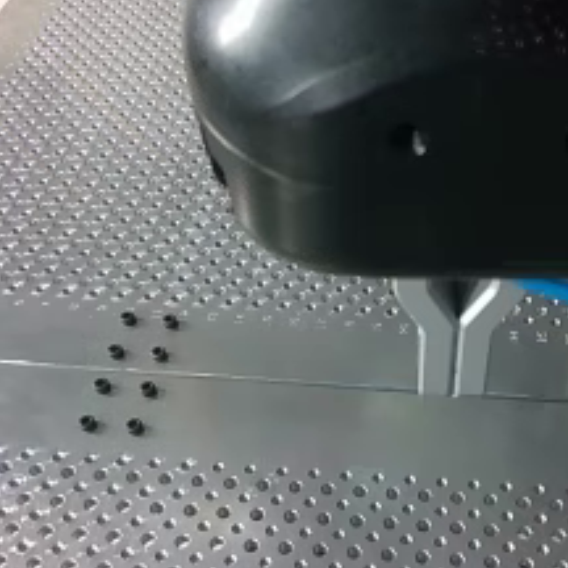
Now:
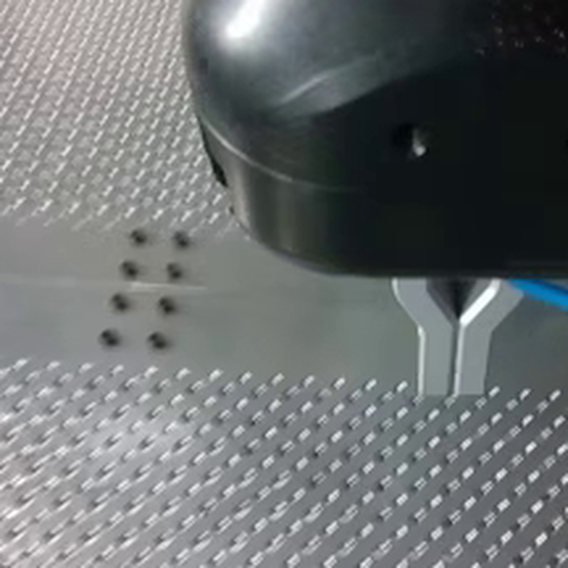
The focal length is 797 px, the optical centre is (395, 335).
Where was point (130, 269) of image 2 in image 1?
[118, 351]
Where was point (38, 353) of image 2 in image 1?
[20, 439]
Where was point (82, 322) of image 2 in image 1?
[67, 406]
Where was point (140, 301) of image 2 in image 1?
[126, 385]
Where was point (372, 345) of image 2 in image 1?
[353, 433]
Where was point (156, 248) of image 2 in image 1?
[147, 329]
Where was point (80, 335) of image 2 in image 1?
[63, 420]
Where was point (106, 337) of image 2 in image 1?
[88, 423]
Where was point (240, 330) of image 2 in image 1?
[221, 415]
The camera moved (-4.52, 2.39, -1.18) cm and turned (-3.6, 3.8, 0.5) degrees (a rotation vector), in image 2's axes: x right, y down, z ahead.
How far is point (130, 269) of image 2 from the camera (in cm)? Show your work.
In image 1: (118, 351)
Lens distortion: small
Corrected for the turn = (118, 351) rotated by (3.6, -3.8, -0.5) degrees = (57, 303)
Disparity in x = 57 − 130 = -73 px
Pixels from centre = 57 − 395 = -338 px
Depth = (focal length × move right − pixels from centre × move ahead) ÷ disparity = (797 × (-4.52) − (-338) × (-1.18)) ÷ (-73) = (-3602.44 − 398.84) ÷ (-73) = -4001.28 ÷ (-73) = 54.8 cm
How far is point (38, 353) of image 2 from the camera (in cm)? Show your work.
In image 1: (20, 439)
Lens distortion: small
Corrected for the turn = (20, 439) rotated by (3.6, -3.8, -0.5) degrees = (-43, 395)
Disparity in x = -43 − 38 = -81 px
Pixels from centre = -43 − 395 = -438 px
Depth = (focal length × move right − pixels from centre × move ahead) ÷ disparity = (797 × (-4.52) − (-438) × (-1.18)) ÷ (-81) = (-3602.44 − 516.84) ÷ (-81) = -4119.28 ÷ (-81) = 50.9 cm
